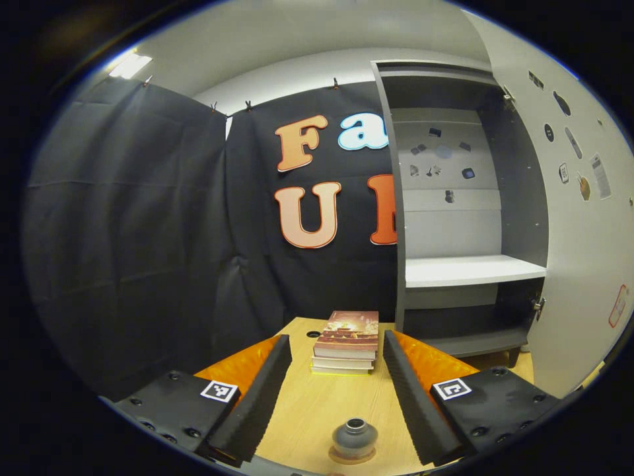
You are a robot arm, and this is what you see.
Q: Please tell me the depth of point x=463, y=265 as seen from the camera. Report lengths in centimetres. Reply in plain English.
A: Somewhere near 44.7 cm.
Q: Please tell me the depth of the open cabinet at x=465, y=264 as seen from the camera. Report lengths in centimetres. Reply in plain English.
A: Somewhere near 45.4 cm.
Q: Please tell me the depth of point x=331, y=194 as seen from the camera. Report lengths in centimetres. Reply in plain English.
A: Somewhere near 88.2 cm.
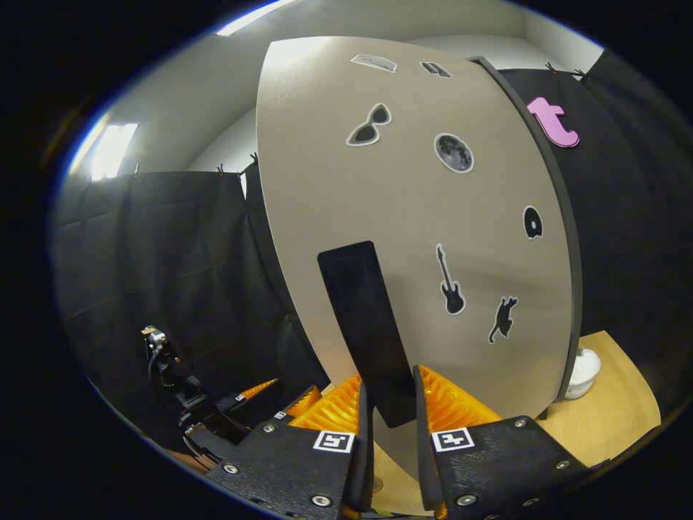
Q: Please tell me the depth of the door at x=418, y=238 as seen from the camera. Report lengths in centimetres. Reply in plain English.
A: Somewhere near 14.3 cm.
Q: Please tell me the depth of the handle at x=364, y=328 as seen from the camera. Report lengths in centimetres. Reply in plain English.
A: Somewhere near 12.1 cm.
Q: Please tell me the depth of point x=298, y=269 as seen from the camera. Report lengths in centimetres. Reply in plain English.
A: Somewhere near 13.2 cm.
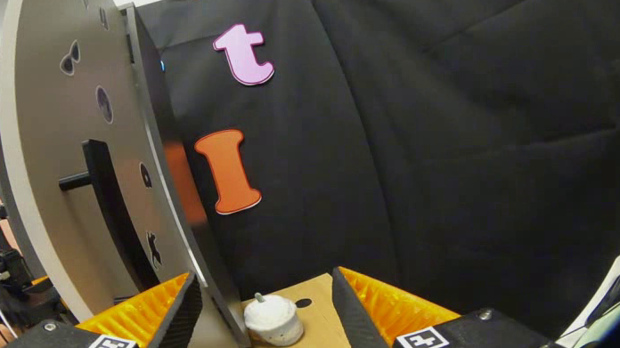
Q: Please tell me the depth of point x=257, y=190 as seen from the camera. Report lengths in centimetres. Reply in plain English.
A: Somewhere near 87.3 cm.
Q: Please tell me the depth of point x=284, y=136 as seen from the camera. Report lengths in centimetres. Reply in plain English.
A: Somewhere near 89.9 cm.
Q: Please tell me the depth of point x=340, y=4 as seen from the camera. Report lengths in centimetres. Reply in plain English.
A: Somewhere near 89.2 cm.
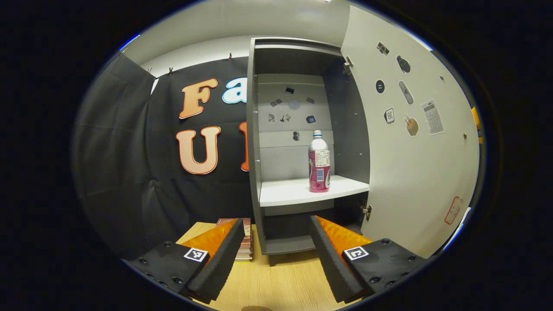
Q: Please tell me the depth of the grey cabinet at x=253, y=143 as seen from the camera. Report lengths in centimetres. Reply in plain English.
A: Somewhere near 33.6 cm.
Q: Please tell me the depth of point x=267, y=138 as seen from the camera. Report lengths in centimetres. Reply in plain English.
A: Somewhere near 63.5 cm.
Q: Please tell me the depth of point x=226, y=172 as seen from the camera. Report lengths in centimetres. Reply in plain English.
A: Somewhere near 77.4 cm.
